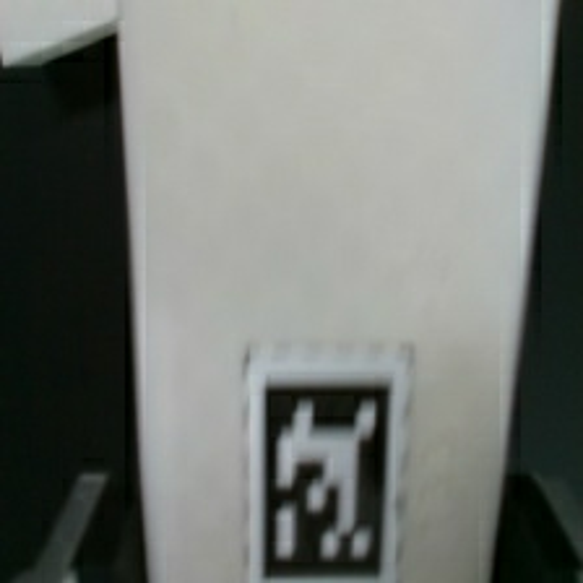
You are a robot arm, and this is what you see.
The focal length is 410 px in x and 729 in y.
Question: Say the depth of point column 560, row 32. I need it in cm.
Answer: approx. 21.6 cm

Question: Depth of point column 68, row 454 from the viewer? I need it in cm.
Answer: approx. 24.8 cm

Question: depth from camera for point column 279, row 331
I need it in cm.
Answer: approx. 6.4 cm

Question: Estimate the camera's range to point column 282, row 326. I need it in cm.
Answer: approx. 6.3 cm

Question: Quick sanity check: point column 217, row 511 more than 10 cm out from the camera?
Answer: nope

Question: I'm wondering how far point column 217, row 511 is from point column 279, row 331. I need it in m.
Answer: approx. 0.018 m

